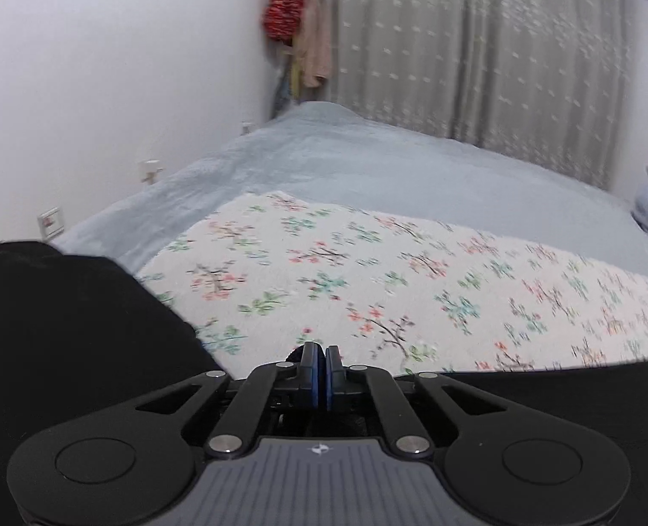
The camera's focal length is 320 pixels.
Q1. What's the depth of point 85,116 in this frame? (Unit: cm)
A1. Depth: 71 cm.

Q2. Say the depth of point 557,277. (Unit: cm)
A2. The depth is 33 cm.

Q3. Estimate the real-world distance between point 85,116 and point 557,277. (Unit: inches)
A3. Close to 47 in.

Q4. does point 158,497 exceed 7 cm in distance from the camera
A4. No

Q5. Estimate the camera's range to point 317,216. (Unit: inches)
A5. About 16 in from the camera.

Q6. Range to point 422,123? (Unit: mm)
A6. 1770 mm or so.

